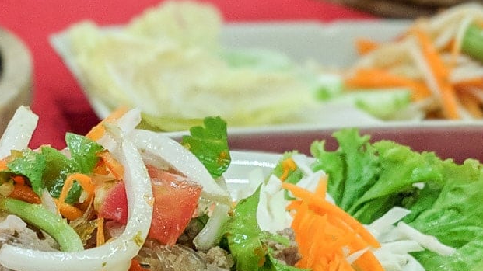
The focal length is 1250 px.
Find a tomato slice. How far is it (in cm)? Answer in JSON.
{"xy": [165, 205], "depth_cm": 34.3}
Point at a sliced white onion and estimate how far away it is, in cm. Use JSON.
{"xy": [105, 254], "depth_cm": 32.6}
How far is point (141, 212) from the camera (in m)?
0.334
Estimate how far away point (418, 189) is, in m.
0.427
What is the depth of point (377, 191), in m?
0.423
